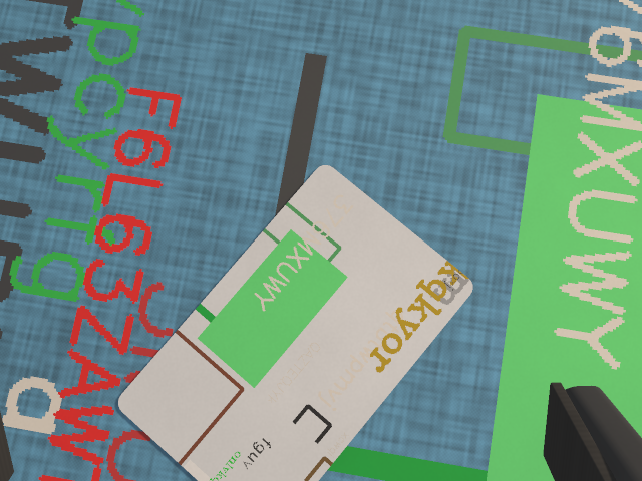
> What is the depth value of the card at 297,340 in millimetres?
188 mm
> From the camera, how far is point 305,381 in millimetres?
186 mm
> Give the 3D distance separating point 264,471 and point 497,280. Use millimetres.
79 mm
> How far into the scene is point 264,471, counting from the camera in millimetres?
183 mm
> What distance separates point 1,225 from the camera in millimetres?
199 mm
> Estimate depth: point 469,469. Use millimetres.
181 mm
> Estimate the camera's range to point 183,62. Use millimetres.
204 mm
